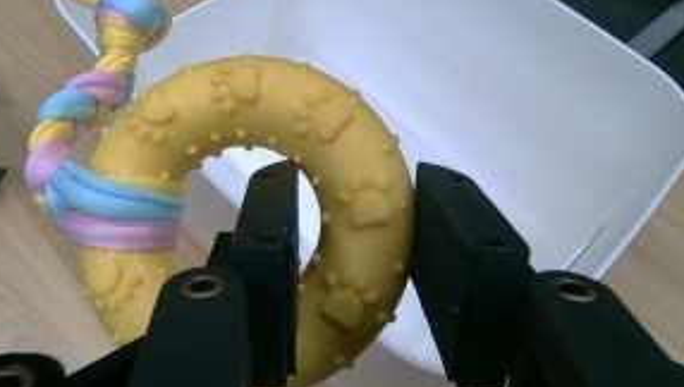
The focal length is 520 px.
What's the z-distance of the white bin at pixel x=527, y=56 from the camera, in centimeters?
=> 27.5 centimeters
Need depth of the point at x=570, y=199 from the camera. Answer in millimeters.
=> 300 millimeters
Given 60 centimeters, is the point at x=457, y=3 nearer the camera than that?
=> yes
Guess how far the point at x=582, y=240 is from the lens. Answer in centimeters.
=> 29.1 centimeters
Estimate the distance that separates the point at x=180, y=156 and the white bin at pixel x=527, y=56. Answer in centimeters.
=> 22.8 centimeters
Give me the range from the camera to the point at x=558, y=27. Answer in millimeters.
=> 254 millimeters
